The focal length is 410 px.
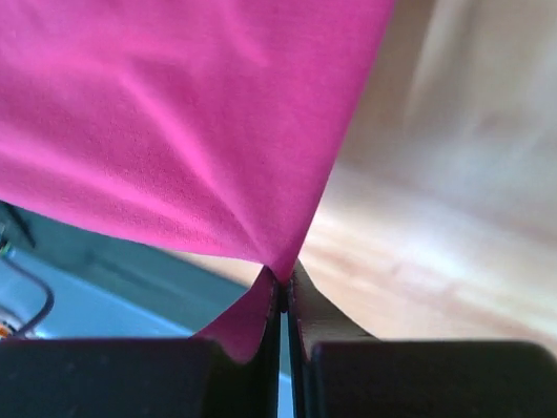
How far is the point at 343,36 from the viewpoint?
111 mm

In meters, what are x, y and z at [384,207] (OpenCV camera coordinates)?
(0.041, -0.001, 0.156)

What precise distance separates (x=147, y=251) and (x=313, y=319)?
21.9 centimetres

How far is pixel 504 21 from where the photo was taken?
94 millimetres

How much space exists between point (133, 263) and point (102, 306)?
0.484ft

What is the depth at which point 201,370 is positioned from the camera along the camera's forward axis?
0.104ft

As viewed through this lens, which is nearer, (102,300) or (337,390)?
(337,390)

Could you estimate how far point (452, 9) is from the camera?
97 mm

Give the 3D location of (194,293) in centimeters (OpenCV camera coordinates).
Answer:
(-6.1, 6.2, 29.8)

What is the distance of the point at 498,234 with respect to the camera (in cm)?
14.1

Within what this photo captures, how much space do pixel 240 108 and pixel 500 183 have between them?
0.297 feet

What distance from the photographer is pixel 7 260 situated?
444 mm

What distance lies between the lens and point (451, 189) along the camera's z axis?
13.6cm

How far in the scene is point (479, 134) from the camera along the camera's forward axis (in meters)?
0.117

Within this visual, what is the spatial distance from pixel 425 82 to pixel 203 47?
2.76 inches

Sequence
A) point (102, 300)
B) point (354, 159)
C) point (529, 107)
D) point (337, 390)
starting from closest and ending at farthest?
point (337, 390) < point (529, 107) < point (354, 159) < point (102, 300)

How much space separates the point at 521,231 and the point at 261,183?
94 millimetres

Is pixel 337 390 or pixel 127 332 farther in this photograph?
pixel 127 332

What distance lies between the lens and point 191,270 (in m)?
0.273

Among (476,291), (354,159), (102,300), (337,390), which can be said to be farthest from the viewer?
(102,300)

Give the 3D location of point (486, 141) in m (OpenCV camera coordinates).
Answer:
(0.061, -0.020, 0.118)

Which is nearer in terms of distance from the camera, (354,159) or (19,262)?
(354,159)
